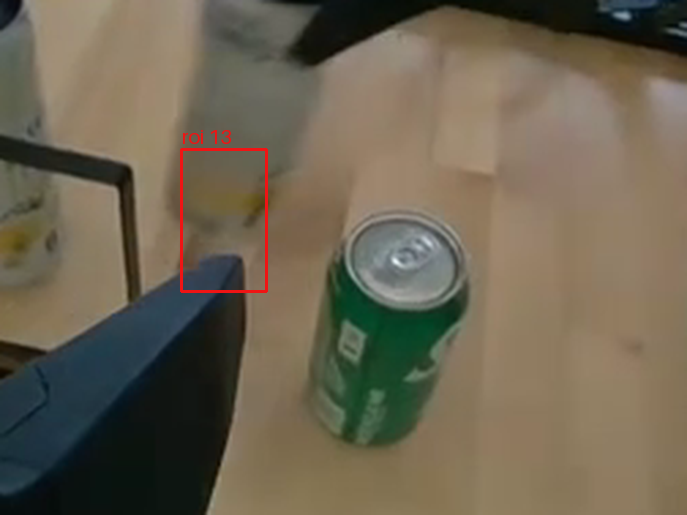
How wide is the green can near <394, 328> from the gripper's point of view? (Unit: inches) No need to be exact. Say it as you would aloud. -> Two inches
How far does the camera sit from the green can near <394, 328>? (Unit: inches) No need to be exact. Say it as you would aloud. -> Fifteen inches
